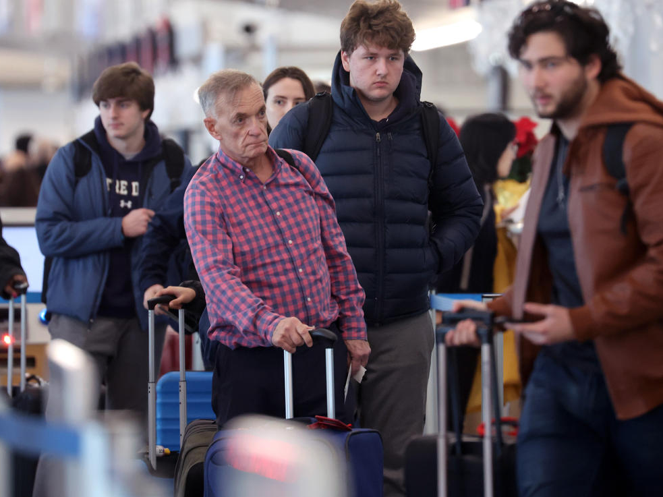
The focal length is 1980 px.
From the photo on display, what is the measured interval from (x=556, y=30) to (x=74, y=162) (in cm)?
409

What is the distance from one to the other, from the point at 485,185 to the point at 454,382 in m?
5.24

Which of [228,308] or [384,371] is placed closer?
[228,308]

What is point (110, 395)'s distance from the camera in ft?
27.0

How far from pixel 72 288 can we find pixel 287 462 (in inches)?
205

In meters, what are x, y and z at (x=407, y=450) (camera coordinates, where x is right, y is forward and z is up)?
(0.19, 4.84, -0.49)

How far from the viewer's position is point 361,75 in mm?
6379

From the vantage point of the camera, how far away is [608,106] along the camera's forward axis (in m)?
4.11

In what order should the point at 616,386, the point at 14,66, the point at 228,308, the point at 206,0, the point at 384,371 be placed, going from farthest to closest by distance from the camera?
the point at 14,66 > the point at 206,0 > the point at 384,371 > the point at 228,308 > the point at 616,386

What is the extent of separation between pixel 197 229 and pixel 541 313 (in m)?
1.74

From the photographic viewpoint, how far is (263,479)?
297 cm

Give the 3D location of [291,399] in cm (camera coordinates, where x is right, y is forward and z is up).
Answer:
(-11, 568, -43)

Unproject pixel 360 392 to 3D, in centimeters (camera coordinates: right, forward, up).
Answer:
(10, 670, -49)

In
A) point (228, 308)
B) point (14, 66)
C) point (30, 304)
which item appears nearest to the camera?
point (228, 308)

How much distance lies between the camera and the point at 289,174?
6.05 metres

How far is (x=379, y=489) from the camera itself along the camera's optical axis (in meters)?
5.61

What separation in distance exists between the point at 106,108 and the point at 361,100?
188 cm

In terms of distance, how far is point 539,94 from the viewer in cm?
421

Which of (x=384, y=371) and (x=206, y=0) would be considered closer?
(x=384, y=371)

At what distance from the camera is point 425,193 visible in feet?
21.8

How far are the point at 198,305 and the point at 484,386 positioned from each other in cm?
278

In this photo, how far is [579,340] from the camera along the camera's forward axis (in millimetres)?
4012

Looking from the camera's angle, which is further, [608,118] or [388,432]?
[388,432]
